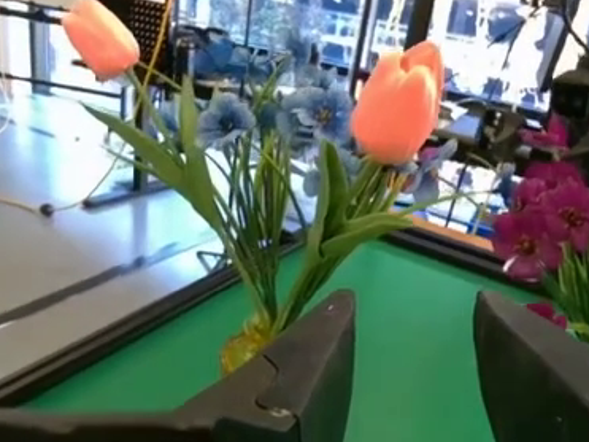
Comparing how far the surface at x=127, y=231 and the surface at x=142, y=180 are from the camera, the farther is the surface at x=142, y=180.
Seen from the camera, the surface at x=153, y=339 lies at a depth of 51 centimetres.
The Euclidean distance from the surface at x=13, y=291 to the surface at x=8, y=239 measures 46 centimetres.
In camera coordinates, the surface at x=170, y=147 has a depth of 36 centimetres.
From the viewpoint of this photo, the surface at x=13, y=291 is 208 centimetres away.
